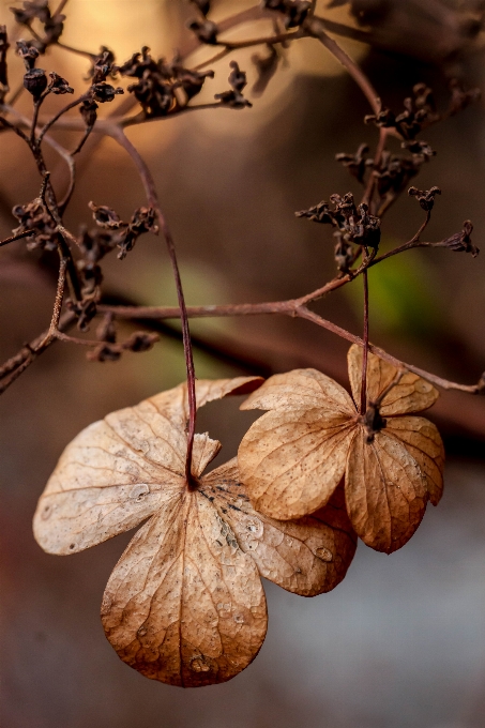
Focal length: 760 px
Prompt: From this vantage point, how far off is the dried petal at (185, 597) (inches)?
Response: Approx. 3.0 inches.

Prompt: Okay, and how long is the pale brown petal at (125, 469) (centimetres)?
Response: Approx. 3.0 centimetres.

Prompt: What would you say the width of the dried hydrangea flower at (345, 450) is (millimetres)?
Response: Approx. 20 millimetres.

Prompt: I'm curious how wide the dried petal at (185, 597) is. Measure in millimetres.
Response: Approx. 16 millimetres.

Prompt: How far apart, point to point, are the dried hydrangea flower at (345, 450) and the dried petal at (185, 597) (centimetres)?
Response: Approx. 2.2 centimetres.

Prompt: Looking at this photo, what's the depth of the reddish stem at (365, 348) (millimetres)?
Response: Approx. 76 millimetres.

